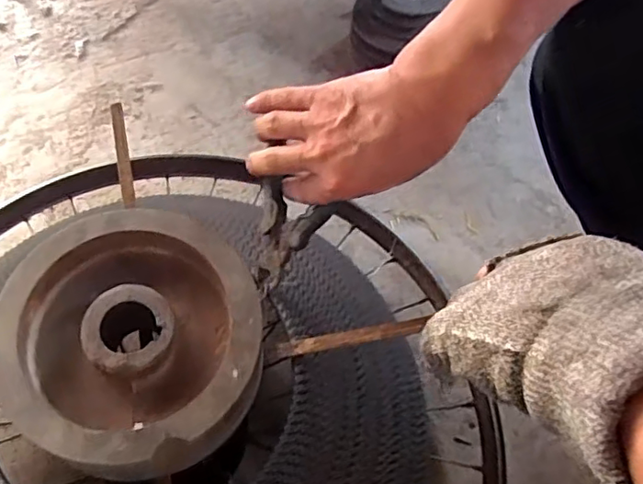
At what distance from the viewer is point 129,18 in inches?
36.99

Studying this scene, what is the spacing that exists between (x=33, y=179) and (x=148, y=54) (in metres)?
0.275

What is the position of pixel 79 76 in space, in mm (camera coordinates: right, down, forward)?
(-368, -250, 867)

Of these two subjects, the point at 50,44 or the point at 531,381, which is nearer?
the point at 531,381

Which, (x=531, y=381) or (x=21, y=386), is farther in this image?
(x=21, y=386)

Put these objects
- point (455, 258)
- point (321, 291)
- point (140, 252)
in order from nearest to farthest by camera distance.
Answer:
1. point (140, 252)
2. point (321, 291)
3. point (455, 258)

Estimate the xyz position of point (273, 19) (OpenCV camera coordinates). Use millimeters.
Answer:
(-80, -352, 950)

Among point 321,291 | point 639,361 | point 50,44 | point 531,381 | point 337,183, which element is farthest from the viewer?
point 50,44

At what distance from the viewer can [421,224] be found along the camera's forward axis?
762mm

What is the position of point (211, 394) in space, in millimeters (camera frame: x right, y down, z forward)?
(-74, 103, 384)

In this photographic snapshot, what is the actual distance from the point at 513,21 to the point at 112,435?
355 mm

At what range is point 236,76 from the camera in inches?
34.87

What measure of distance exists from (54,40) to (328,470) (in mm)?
797

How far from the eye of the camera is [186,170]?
708 mm

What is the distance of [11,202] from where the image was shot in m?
0.648

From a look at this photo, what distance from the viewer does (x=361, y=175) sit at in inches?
16.30

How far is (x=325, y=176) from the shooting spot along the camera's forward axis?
0.422 meters

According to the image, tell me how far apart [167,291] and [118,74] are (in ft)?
1.779

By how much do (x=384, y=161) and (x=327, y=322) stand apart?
17.2 centimetres

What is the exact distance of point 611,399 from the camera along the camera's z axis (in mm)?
202

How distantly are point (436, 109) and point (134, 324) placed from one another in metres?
0.254

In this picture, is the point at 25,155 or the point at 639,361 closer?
the point at 639,361

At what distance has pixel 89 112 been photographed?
0.826 m
